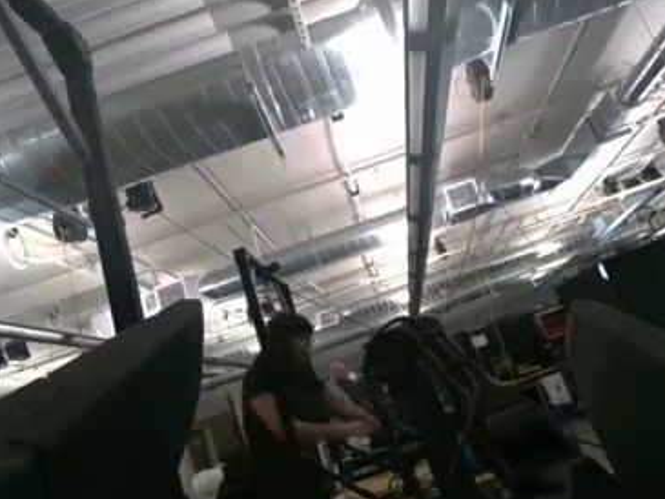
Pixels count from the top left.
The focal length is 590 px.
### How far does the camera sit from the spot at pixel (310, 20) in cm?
265

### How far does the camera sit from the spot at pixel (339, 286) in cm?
564

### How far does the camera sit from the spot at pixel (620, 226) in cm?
547

